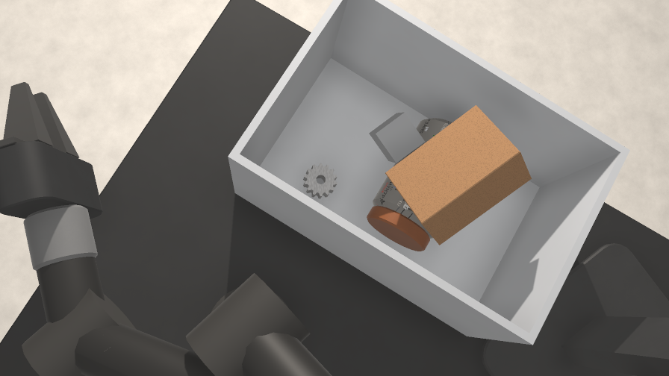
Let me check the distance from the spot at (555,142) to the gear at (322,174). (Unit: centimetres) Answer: 24.3 cm.
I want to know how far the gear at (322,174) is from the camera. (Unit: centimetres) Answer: 68.5 cm.
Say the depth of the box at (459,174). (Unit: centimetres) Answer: 55.5 cm.
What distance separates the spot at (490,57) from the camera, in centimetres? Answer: 172.2 cm.
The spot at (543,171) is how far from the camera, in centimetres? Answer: 69.0 cm.
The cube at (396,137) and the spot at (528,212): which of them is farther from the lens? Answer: The spot at (528,212).
